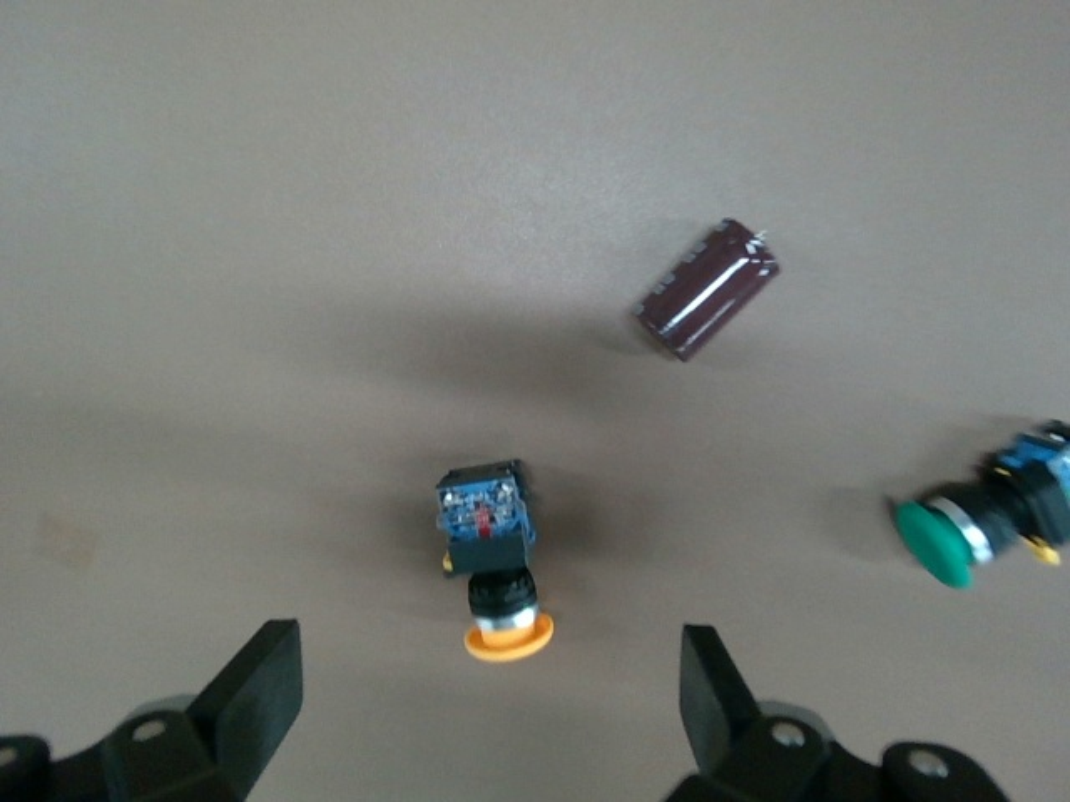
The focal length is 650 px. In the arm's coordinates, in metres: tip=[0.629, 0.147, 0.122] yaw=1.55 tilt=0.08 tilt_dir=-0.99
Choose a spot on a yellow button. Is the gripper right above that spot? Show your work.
Yellow button: at (495, 567)
Spot straight below the gripper: (527, 510)
Error right in the picture: about -0.013 m
Error up in the picture: about -0.022 m
Picture right, in the arm's axes = (cos(yaw), sin(yaw)) = (cos(1.55), sin(1.55)) = (0.021, 1.000)
Picture up, in the arm's axes = (-sin(yaw), cos(yaw)) = (-1.000, 0.021)
Move = error right * picture right + error up * picture up = -0.013 * (0.021, 1.000) + (-0.022) * (-1.000, 0.021) = (0.022, -0.013) m
Goal = tip + move = (0.629, 0.147) + (0.022, -0.013) = (0.651, 0.134) m
Distance to move = sqrt(0.022^2 + (-0.013)^2) = 0.026 m
Lined up (within 0.02 m)? 0.026 >= 0.02, so no
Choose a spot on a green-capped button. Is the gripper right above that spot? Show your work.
Green-capped button: at (943, 535)
Spot straight below the gripper: (527, 510)
Error right in the picture: about 0.165 m
Error up in the picture: about -0.010 m
Picture right, in the arm's axes = (cos(yaw), sin(yaw)) = (cos(1.55), sin(1.55)) = (0.021, 1.000)
Picture up, in the arm's axes = (-sin(yaw), cos(yaw)) = (-1.000, 0.021)
Move = error right * picture right + error up * picture up = 0.165 * (0.021, 1.000) + (-0.010) * (-1.000, 0.021) = (0.013, 0.165) m
Goal = tip + move = (0.629, 0.147) + (0.013, 0.165) = (0.642, 0.312) m
Distance to move = sqrt(0.013^2 + 0.165^2) = 0.166 m
Lined up (within 0.02 m)? 0.166 >= 0.02, so no
